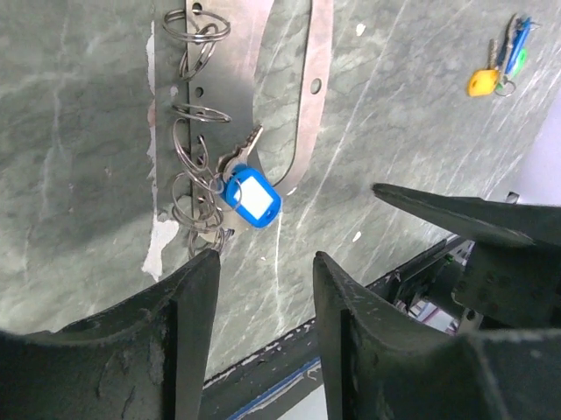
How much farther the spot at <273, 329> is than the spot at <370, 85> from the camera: six centimetres.
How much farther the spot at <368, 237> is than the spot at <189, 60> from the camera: eighteen centimetres.
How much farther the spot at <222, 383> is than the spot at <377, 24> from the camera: six centimetres.
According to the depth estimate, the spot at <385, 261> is thirty-seven centimetres from the camera.
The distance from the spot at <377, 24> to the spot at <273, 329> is twenty-two centimetres.
